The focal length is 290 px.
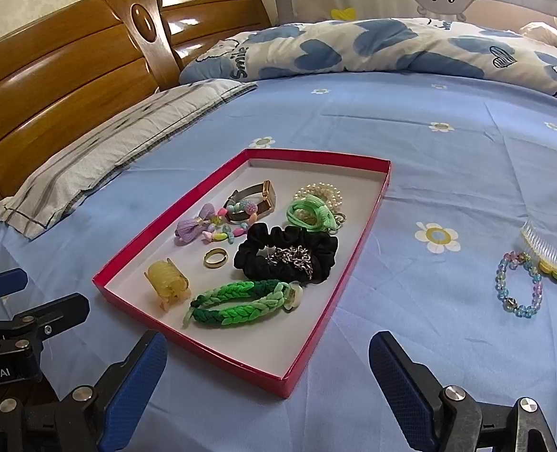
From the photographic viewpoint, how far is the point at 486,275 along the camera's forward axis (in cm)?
20.3

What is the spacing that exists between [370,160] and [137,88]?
0.967 meters

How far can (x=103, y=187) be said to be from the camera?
1.672 feet

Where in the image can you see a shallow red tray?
(212, 346)

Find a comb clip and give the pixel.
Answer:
(552, 258)

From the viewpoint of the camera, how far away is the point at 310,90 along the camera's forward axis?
2.348ft

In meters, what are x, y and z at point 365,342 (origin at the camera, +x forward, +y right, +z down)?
(0.181, 0.059, 0.077)

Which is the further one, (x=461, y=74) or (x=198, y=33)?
(x=198, y=33)

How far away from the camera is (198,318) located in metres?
0.212

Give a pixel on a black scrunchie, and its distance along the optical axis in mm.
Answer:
[286, 251], 245 mm

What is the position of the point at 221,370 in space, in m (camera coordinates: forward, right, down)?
(0.179, -0.038, 0.097)

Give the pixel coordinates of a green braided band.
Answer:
(240, 303)

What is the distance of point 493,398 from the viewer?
12.3 centimetres

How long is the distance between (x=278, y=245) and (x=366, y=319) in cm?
10.0

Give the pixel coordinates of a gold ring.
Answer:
(215, 257)

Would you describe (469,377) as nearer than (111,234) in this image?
Yes

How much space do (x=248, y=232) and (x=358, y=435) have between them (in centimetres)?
18.7

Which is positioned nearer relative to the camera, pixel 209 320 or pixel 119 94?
pixel 209 320

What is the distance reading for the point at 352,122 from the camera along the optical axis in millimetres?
501

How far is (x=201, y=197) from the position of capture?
359mm

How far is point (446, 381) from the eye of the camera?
0.143 meters

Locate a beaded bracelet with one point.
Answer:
[519, 284]

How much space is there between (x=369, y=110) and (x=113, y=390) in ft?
1.961
